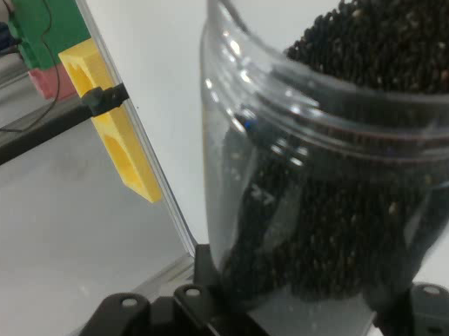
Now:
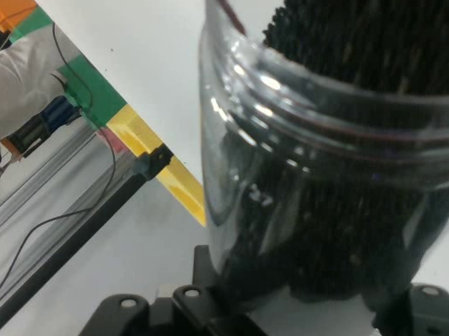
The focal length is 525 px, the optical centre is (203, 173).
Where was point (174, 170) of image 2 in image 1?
[118, 117]
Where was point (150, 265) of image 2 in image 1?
[55, 214]
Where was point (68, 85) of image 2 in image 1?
[14, 14]
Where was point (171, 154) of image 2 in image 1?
[126, 97]
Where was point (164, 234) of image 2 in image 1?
[76, 189]
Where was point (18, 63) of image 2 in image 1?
out of view
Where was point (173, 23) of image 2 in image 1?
out of view
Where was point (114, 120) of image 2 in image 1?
[68, 52]
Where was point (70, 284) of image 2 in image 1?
out of view
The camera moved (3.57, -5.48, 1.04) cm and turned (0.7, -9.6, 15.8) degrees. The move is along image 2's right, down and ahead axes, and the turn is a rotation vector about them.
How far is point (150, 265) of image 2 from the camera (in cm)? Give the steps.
Match in image 1: (55, 214)
Lens distortion: small
With the camera's turn undone = (55, 214) rotated by (-0.7, 9.6, -15.8) degrees = (162, 245)
Parallax in y = 245 − 265 = -20 px
Pixels from centre = 245 − 173 = 72 px
Depth = (focal length × move down − pixels from centre × move ahead) / parallax = (525 × (-5.48) − 72 × 1.04) / (-20) = (-2877 − 74.88) / (-20) = -2951.88 / (-20) = 147.6 cm
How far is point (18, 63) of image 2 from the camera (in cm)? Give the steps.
Match in image 1: out of view, so can't triangulate
Depth ≈ 173.5 cm
